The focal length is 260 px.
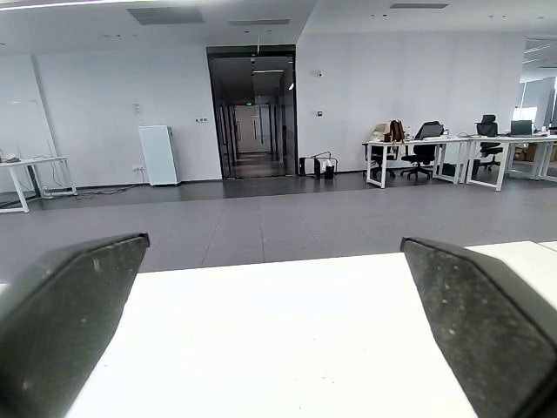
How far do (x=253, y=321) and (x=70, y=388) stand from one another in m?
0.281

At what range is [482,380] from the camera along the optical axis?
0.063 m

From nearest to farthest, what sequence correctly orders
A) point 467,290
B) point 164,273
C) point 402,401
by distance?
point 467,290 → point 402,401 → point 164,273

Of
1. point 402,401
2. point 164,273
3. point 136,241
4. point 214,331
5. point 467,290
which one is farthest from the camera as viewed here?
point 164,273

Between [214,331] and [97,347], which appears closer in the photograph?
[97,347]

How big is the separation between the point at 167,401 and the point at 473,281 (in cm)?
27.2

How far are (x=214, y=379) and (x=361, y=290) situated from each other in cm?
22.7

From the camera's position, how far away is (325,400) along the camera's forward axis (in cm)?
23.1

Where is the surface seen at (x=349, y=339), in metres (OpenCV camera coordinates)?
(0.081, 0.129, 0.297)

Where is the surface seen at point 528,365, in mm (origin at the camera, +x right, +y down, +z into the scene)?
(51, 29, 53)

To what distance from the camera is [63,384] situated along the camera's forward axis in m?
0.064

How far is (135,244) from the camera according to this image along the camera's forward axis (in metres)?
0.094

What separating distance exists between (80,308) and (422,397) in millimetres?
269

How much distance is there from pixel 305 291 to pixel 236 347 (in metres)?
0.131

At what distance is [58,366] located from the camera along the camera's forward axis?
63mm

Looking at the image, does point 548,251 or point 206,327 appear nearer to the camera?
point 206,327

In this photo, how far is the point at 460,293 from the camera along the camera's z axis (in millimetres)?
69

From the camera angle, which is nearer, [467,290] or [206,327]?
[467,290]

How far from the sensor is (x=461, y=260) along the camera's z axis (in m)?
0.070

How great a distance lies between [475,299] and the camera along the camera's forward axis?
0.065 m

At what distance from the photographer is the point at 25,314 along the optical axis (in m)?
0.056

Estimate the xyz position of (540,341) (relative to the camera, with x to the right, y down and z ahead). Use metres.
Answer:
(0.051, 0.023, 0.050)

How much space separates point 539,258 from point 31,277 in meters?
0.652
